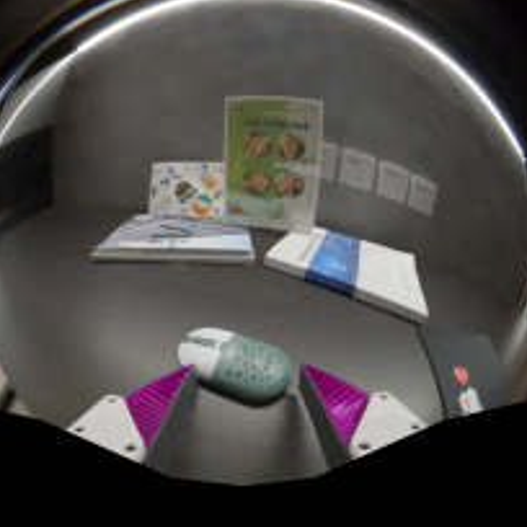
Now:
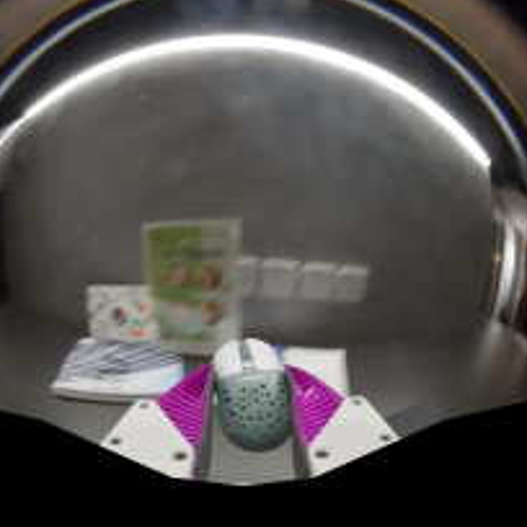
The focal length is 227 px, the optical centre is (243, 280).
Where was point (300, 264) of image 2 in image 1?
[377, 161]
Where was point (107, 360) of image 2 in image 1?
[164, 228]
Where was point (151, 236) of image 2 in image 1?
[233, 107]
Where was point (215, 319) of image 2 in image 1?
[293, 192]
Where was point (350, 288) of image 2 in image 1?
[420, 198]
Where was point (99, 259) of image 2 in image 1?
[168, 139]
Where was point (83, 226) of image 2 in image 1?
[154, 111]
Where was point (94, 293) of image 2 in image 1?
[158, 169]
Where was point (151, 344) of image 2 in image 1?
[216, 219]
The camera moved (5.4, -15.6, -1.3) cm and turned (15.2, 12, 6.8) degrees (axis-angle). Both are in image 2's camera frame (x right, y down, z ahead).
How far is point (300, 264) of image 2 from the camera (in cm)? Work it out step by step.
In image 1: (377, 161)
Lens distortion: too large to triangulate
Estimated depth: about 55.3 cm
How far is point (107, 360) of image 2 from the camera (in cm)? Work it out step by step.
In image 1: (164, 228)
Lens distortion: too large to triangulate
Estimated depth: about 43.7 cm
